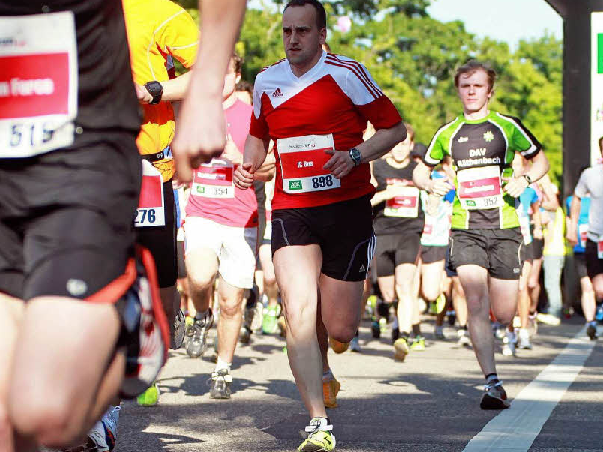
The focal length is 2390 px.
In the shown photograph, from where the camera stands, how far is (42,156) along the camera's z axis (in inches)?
191

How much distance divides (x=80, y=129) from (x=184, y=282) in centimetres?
2273

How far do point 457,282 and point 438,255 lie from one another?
2.16 meters

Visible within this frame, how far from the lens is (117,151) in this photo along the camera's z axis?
4943 mm

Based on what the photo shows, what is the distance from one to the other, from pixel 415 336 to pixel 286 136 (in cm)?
1360

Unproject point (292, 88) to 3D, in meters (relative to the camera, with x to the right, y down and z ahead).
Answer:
(-0.05, -0.71, 12.33)

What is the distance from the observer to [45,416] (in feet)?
14.2

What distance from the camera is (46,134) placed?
4.86 m

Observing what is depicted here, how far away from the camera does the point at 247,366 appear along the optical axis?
67.0 feet

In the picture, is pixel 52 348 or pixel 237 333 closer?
pixel 52 348

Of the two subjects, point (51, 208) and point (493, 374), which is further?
point (493, 374)

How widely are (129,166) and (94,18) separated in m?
0.34

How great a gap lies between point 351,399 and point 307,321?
4077 mm

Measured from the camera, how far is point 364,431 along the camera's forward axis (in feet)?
40.7

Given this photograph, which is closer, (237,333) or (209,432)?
(209,432)

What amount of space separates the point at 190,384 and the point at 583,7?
2358 centimetres

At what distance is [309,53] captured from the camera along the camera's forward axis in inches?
488

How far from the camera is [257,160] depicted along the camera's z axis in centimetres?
1261

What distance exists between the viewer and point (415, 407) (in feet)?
48.2

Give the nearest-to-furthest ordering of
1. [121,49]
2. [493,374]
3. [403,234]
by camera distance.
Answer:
1. [121,49]
2. [493,374]
3. [403,234]

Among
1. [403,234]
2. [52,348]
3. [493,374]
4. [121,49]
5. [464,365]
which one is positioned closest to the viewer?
[52,348]

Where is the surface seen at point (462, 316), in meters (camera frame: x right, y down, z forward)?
(1.90, 1.07, 28.24)

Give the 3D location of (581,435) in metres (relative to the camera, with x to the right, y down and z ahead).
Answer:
(1.43, 1.07, 12.16)
